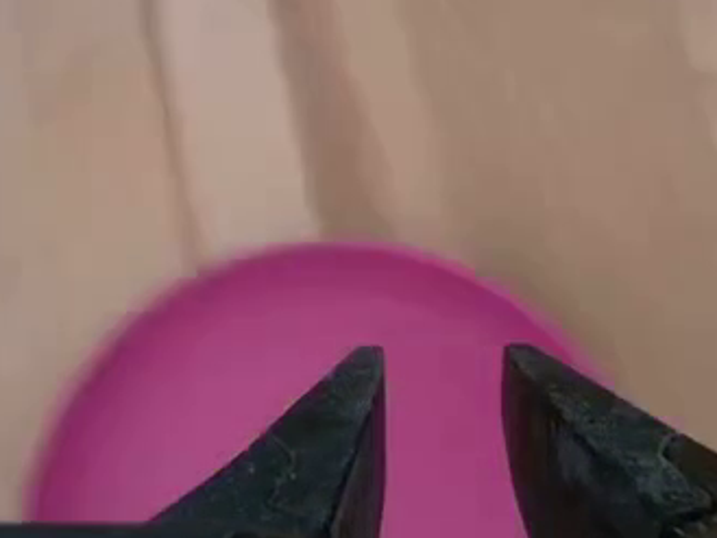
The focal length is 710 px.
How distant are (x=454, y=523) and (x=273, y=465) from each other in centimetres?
17.5

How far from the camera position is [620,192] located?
237 millimetres

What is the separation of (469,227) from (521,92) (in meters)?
0.051

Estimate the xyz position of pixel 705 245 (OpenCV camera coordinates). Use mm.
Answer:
(116, -8, 233)

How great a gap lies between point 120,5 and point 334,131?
93 mm

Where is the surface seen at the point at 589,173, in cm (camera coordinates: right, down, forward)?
(7.9, -3.3, 23.8)

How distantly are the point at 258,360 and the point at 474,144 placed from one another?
103mm

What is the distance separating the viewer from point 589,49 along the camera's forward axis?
0.242m

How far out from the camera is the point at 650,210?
23.5 centimetres

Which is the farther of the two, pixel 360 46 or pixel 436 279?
pixel 360 46

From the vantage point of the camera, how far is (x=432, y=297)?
0.223 meters

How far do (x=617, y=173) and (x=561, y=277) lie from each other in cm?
4.1

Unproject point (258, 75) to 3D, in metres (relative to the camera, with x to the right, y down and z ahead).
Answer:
(-0.036, -0.069, 0.251)

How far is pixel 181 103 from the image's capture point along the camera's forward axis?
0.252 meters

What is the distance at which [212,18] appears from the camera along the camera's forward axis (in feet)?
0.835

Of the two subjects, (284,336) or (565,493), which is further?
(284,336)

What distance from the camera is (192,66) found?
9.98 inches

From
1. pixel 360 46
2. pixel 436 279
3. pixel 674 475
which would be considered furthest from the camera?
pixel 360 46

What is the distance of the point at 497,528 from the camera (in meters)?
0.224

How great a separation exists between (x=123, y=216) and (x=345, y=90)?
9.0 centimetres

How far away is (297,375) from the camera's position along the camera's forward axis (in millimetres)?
236

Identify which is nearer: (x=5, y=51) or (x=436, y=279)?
(x=436, y=279)

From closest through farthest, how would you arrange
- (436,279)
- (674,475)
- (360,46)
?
(674,475), (436,279), (360,46)
